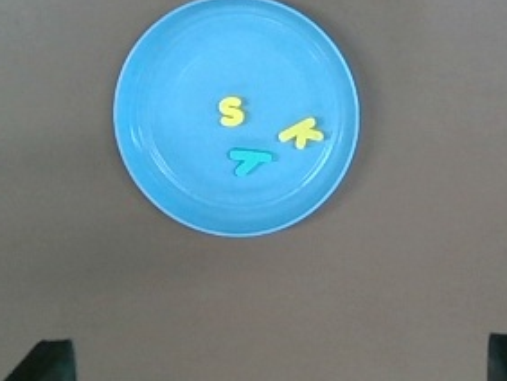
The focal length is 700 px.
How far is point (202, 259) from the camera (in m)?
0.600
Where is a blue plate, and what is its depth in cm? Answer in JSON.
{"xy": [238, 101], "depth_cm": 57.7}
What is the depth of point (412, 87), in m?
0.583
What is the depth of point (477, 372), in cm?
61.2
